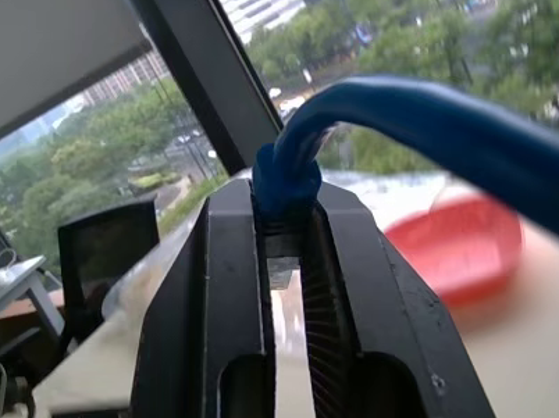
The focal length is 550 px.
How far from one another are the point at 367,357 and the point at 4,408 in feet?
0.98

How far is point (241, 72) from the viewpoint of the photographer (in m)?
1.26

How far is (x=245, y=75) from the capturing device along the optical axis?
1273 millimetres

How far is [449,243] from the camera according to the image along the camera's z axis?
53.2 cm

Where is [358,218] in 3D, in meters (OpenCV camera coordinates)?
(0.011, 0.001, 0.082)

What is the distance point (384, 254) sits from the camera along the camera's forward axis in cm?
7.6

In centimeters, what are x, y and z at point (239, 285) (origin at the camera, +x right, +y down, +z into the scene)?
(-0.5, 1.0, 7.0)

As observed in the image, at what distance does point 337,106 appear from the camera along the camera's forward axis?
64 millimetres

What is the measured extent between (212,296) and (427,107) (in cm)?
3.4

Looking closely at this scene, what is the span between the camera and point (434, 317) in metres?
0.07

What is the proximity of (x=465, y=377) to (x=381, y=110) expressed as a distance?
3.1 cm

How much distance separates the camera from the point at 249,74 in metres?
1.28

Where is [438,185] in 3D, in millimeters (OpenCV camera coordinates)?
(191, -30, 681)

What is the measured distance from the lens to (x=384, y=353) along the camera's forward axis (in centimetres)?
6.4

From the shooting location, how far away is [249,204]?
0.09 metres
